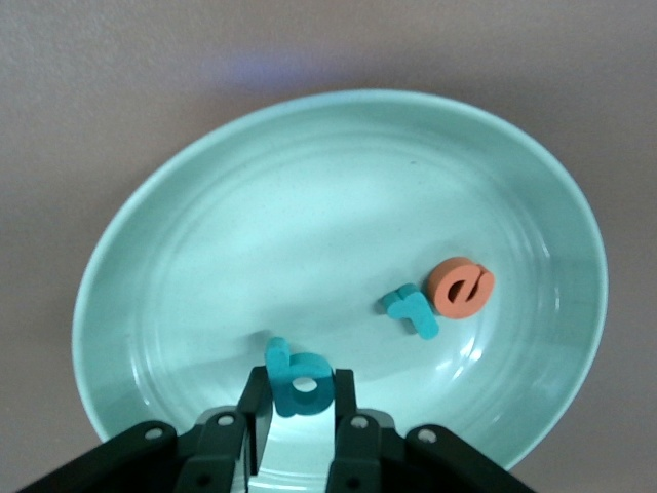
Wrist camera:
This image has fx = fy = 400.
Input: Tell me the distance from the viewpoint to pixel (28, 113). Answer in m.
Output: 0.126
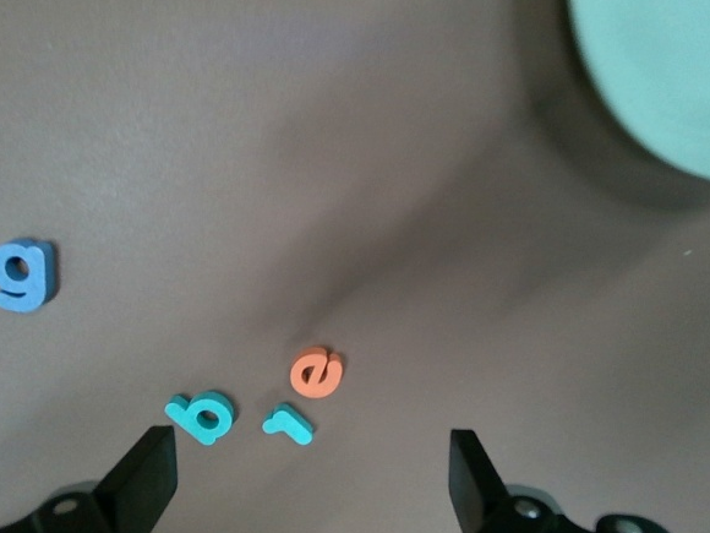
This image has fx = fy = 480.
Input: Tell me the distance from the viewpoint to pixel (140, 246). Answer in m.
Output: 0.219
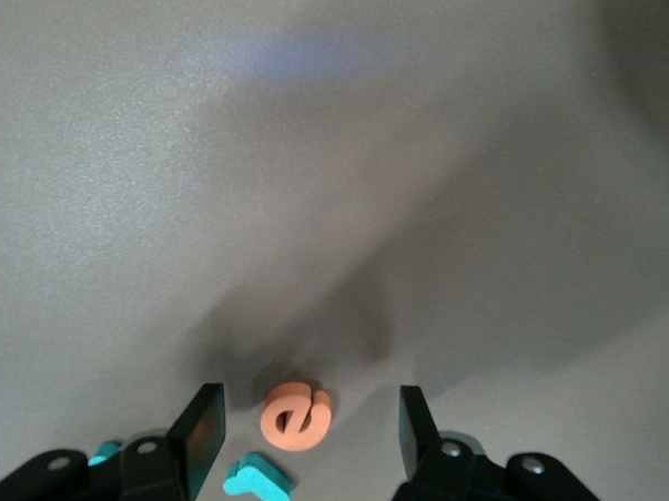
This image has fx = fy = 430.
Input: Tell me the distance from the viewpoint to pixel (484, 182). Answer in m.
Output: 0.144
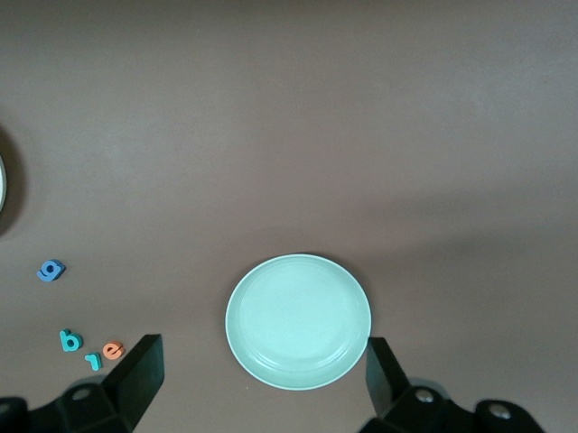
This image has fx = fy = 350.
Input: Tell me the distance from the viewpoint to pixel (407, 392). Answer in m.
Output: 0.108
